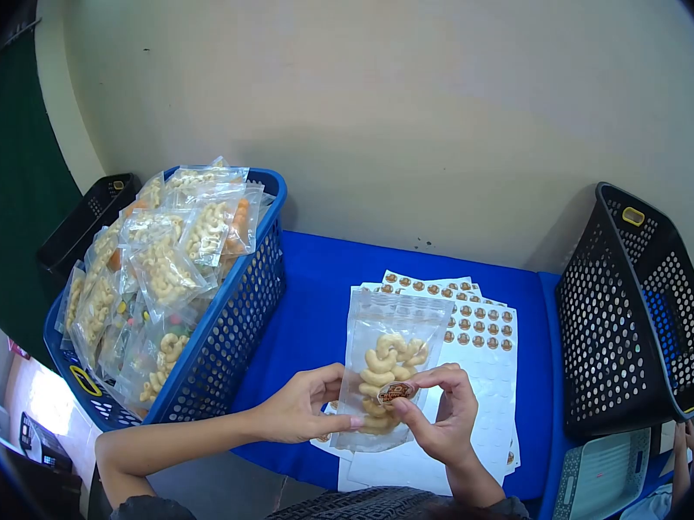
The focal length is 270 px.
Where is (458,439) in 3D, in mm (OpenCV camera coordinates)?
(98, 163, 183)

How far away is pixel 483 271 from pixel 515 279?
11.3 centimetres

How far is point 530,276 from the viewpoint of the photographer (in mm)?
667

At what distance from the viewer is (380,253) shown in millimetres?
761

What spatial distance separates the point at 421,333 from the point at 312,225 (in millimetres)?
589

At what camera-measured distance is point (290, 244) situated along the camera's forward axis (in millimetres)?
780

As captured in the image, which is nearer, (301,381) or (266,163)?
(301,381)

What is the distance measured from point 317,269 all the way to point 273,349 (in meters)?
0.249

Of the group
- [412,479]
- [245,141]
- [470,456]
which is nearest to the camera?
[470,456]

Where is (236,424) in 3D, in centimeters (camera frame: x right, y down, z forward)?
(-10.0, 14.8, 19.1)

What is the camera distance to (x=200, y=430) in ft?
0.602

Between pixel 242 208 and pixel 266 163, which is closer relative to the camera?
pixel 242 208

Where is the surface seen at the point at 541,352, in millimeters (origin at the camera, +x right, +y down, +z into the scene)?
(476, 233, 500)

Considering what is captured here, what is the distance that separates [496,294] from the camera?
642 millimetres

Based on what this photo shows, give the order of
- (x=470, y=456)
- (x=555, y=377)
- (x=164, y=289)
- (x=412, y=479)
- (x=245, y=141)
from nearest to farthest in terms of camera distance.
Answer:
(x=470, y=456) < (x=164, y=289) < (x=412, y=479) < (x=555, y=377) < (x=245, y=141)

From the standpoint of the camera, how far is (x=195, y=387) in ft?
1.013

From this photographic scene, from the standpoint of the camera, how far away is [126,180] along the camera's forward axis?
0.813m

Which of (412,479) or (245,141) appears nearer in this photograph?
(412,479)

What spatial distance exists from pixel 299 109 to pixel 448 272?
574mm

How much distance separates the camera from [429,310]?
0.234 meters

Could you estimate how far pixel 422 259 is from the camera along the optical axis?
73.6 centimetres

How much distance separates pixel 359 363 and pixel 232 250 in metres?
0.261

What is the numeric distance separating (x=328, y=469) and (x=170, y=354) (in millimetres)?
369
